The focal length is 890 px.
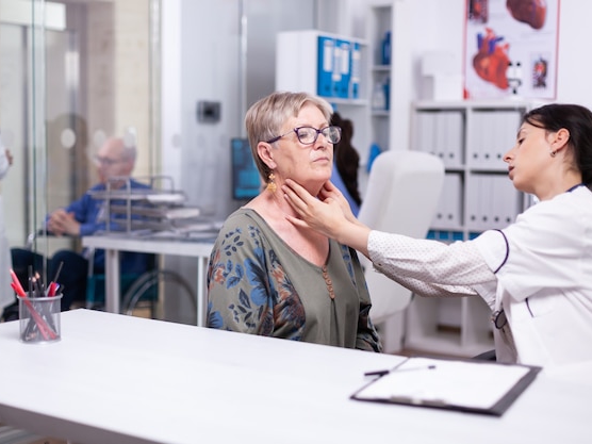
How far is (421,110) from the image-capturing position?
568cm

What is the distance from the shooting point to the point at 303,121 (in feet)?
7.56

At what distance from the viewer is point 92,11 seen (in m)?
4.63

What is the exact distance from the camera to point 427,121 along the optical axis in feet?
18.1

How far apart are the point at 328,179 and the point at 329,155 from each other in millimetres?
70

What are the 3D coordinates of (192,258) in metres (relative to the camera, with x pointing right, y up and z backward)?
(-0.63, -0.22, -5.42)

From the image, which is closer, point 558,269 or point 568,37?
point 558,269

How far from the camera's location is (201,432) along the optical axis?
1304mm

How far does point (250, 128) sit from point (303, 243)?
341 mm

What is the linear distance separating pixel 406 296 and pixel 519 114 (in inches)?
66.1

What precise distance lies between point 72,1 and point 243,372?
3.30 metres

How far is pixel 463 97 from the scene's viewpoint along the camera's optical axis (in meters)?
6.25

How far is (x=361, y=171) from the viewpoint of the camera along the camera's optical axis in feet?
19.5

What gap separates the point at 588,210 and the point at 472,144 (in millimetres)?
3336

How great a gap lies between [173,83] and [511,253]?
3434 mm

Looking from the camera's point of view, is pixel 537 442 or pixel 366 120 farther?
pixel 366 120

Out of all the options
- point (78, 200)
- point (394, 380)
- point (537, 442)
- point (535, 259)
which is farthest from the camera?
point (78, 200)

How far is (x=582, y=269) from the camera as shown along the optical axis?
2098mm

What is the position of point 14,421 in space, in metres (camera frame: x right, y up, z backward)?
(-0.47, -0.33, -1.48)

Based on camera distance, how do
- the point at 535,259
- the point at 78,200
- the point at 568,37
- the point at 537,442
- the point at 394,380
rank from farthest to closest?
the point at 568,37
the point at 78,200
the point at 535,259
the point at 394,380
the point at 537,442

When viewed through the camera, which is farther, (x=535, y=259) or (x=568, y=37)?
(x=568, y=37)

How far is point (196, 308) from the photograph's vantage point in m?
5.42

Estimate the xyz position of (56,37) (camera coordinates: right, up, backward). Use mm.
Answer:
(-1170, 901, -4381)
